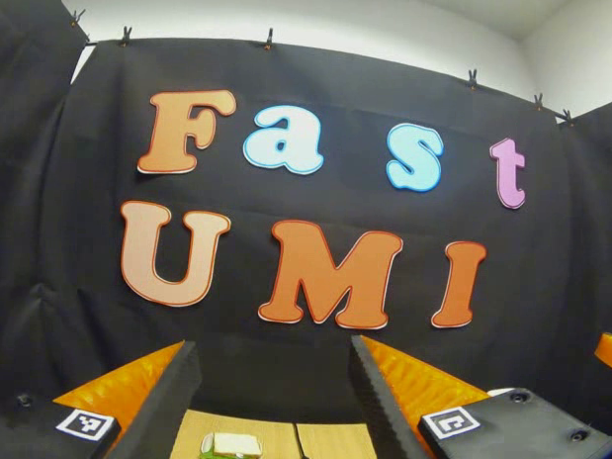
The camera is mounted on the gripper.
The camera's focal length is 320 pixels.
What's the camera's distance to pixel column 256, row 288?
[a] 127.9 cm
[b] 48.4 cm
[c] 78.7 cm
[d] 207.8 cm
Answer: c
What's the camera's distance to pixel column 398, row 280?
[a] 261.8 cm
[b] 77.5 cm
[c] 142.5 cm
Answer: b
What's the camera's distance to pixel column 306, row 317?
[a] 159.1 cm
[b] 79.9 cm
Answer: b
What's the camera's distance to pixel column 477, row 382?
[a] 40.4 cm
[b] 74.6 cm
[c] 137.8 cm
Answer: b
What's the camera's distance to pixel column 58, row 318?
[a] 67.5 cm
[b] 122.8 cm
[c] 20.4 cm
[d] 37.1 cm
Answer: a
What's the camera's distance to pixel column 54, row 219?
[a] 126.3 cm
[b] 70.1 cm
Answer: b
